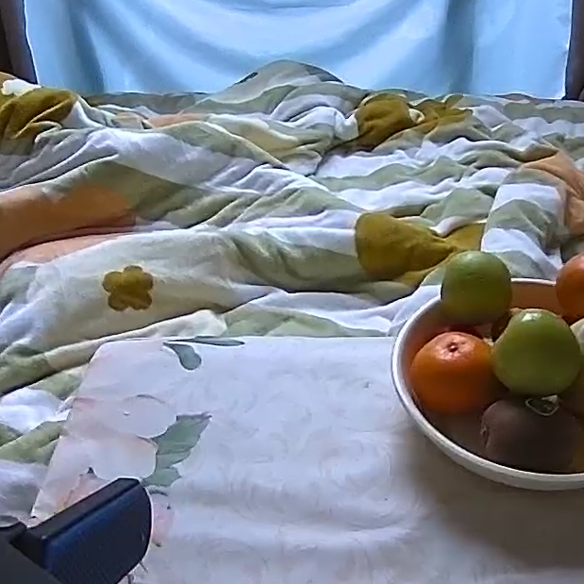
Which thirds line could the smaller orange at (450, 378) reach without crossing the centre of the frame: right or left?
right
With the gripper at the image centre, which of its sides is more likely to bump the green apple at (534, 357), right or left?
right
